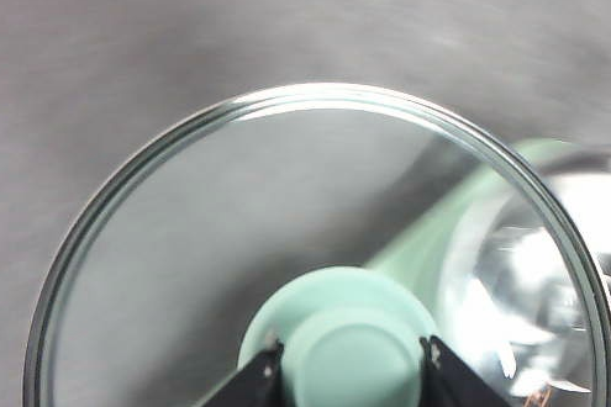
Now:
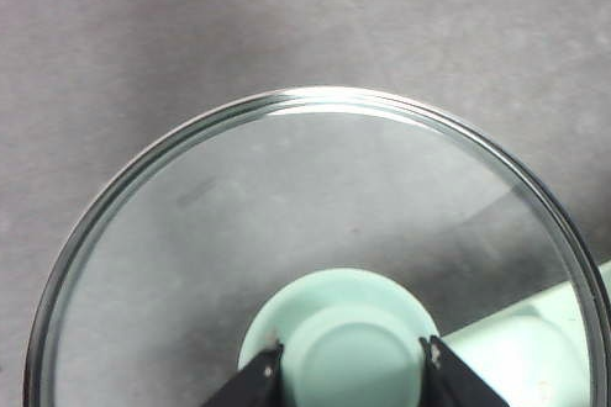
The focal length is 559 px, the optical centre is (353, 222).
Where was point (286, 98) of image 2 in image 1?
moved
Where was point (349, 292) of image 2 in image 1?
moved
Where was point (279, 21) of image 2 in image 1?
[38, 84]
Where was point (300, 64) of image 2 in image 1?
[70, 122]
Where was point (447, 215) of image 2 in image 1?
[257, 229]
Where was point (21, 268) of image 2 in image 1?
out of view
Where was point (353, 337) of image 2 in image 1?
moved
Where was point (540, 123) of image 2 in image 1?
hidden
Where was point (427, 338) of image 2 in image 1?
on the gripper
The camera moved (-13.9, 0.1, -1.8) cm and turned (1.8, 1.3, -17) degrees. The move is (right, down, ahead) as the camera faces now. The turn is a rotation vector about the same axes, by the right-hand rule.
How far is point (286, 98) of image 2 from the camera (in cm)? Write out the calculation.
In image 1: it moved, so can't triangulate
Estimated depth: about 15.7 cm
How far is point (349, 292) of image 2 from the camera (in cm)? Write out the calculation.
In image 1: it moved, so can't triangulate
Estimated depth: about 12.2 cm
